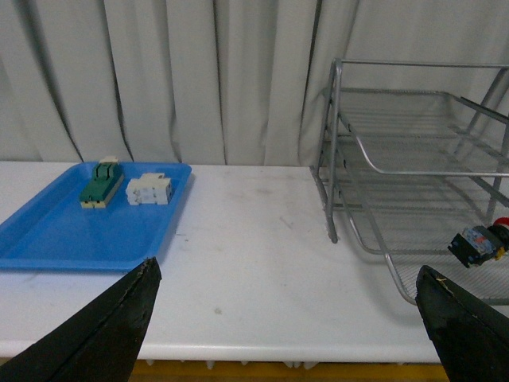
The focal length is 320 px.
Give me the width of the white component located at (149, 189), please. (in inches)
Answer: About 3.1 inches.
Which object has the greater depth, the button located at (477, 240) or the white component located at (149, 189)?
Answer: The white component.
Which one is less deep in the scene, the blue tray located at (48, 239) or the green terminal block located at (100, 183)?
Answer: The blue tray.
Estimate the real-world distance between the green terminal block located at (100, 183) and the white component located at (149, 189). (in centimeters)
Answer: About 10.6 centimeters.
